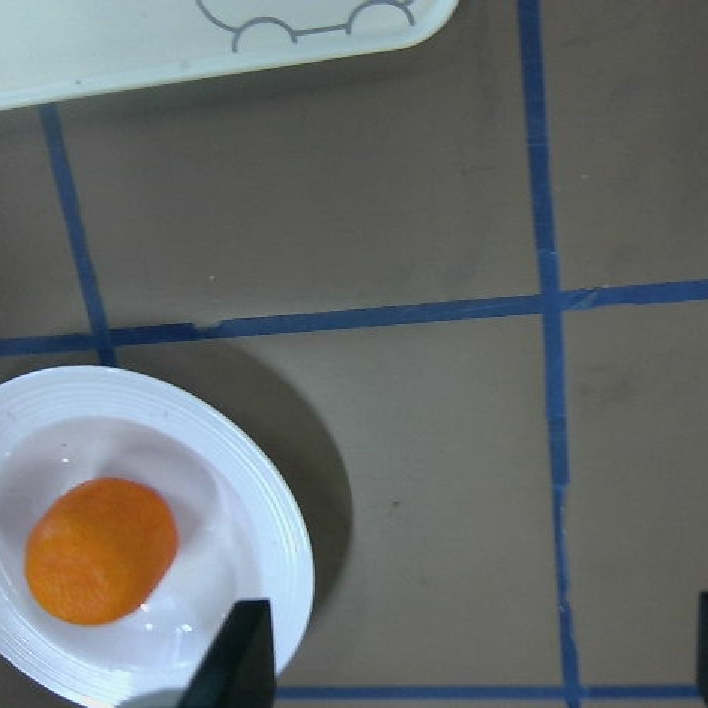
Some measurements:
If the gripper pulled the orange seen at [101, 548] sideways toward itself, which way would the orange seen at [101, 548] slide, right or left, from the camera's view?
right
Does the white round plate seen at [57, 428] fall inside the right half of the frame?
no
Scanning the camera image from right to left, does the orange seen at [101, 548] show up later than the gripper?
yes
